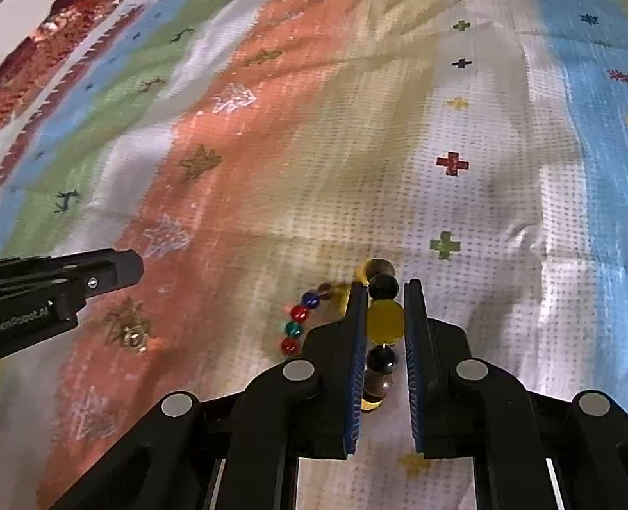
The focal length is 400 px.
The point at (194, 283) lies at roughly 244 mm from the camera.
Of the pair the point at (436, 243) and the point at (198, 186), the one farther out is the point at (198, 186).
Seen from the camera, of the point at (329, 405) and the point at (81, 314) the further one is the point at (81, 314).
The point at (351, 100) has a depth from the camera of 286 mm.
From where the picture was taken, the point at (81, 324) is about 250 mm away.
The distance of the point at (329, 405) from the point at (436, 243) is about 152 mm.
